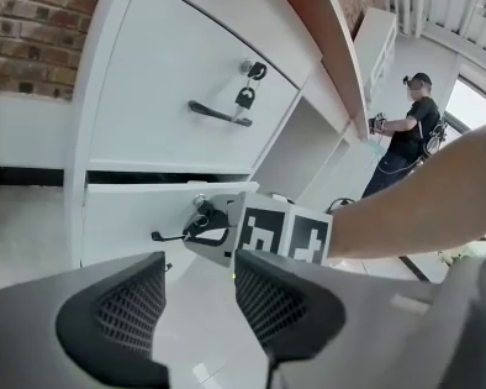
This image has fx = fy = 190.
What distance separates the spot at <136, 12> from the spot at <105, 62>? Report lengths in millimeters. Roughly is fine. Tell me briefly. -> Straight line: 48 millimetres.
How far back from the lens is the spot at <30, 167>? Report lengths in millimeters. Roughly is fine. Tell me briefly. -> 389 millimetres.
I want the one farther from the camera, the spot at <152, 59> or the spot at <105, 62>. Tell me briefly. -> The more distant is the spot at <152, 59>.
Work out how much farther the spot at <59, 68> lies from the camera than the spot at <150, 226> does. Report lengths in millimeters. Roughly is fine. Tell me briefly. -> By about 46 millimetres.
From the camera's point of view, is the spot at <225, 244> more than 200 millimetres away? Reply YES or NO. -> YES
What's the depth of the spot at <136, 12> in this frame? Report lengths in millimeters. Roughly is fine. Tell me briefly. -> 84 millimetres or so.
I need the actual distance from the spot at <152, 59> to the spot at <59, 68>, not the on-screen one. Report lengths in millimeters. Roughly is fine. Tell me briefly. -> Straight line: 566 millimetres.
